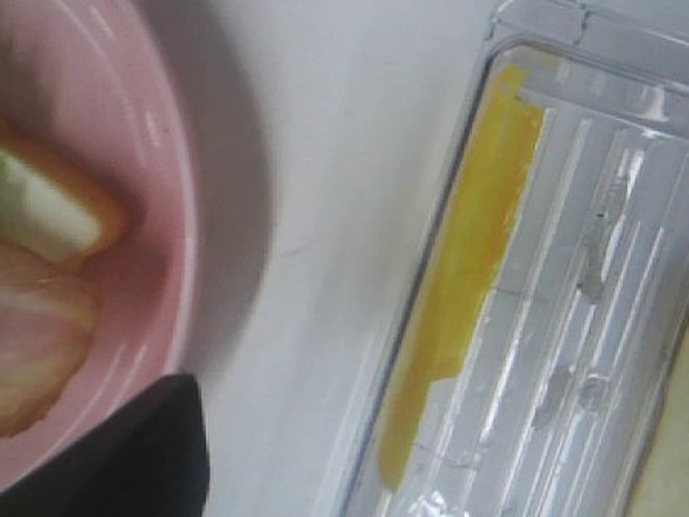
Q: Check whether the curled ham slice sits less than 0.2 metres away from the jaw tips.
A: Yes.
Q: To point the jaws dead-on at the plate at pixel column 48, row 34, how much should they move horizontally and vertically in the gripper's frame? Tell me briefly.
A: Translate 0.098 metres to the left and 0.045 metres up.
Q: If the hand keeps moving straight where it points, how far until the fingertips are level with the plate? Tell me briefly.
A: Close to 0.104 metres.
